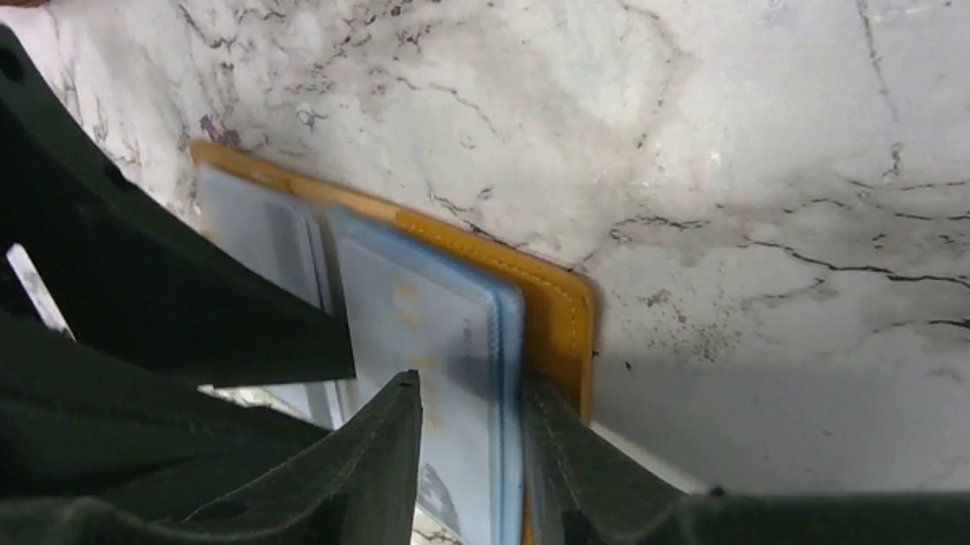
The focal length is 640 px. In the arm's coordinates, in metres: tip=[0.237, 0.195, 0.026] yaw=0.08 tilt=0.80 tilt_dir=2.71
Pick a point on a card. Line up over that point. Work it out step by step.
Card: pixel (417, 350)
Going straight down, the gripper lands at: (481, 379)
Offset right in the picture ≈ -0.023 m
Offset up in the picture ≈ -0.002 m
Picture right, in the arm's axes = (cos(yaw), sin(yaw)) = (cos(0.08), sin(0.08)) = (0.997, 0.080)
Picture up, in the arm's axes = (-sin(yaw), cos(yaw)) = (-0.080, 0.997)
Move = offset right × picture right + offset up × picture up = -0.023 × (0.997, 0.080) + (-0.002) × (-0.080, 0.997) = (-0.023, -0.004) m
New position = tip + move = (0.237, 0.195) + (-0.023, -0.004) = (0.214, 0.191) m
Distance to move = √((-0.023)² + (-0.004)²) = 0.023 m
Lined up to begin with (within 0.02 m)? 0.023 ≥ 0.02, so no
